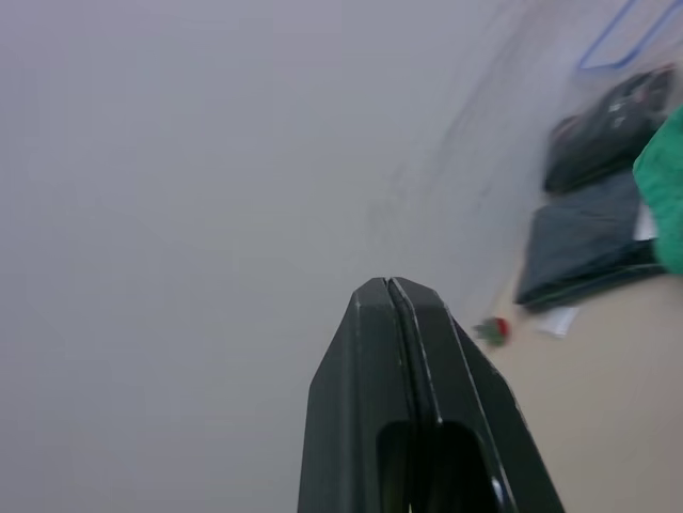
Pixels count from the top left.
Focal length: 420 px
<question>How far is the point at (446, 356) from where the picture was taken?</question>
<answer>67 millimeters.</answer>
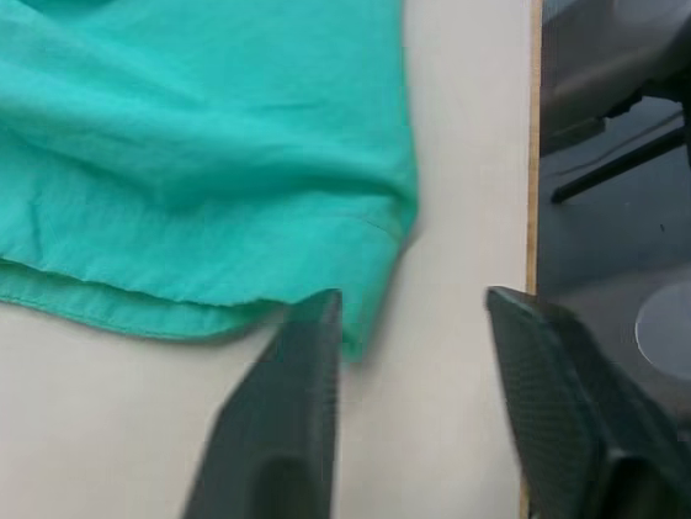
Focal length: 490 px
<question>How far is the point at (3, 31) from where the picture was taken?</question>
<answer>155 millimeters.</answer>
